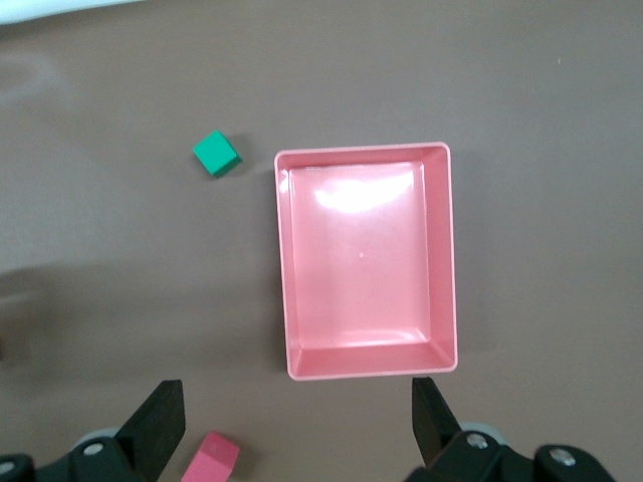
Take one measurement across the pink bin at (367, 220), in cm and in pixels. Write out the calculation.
True span ≈ 32.6 cm
Edges: (361, 146), (374, 375)
Apparent span = √((374 - 361)² + (375 - 146)²) = 229 px
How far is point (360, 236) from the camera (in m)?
0.64
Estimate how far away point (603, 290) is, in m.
0.64
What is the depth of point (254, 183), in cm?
63.0
